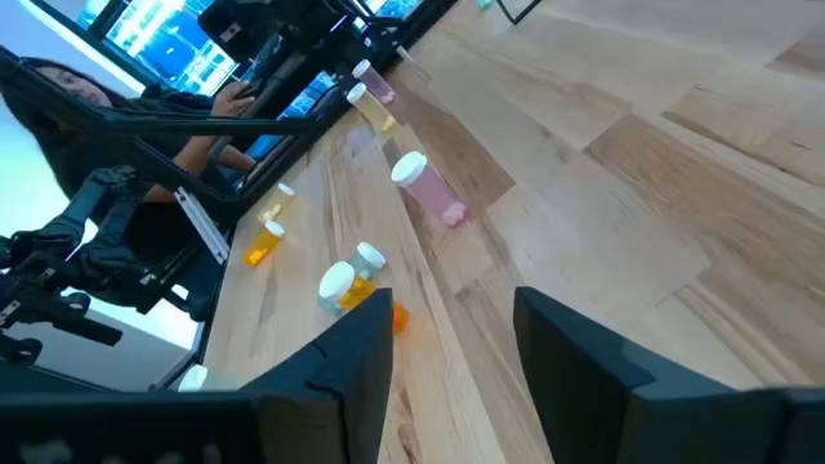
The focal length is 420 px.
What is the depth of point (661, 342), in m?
0.178
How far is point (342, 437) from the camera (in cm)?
5.9
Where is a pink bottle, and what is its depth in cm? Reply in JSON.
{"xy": [414, 174], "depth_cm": 28.4}
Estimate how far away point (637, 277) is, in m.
0.201
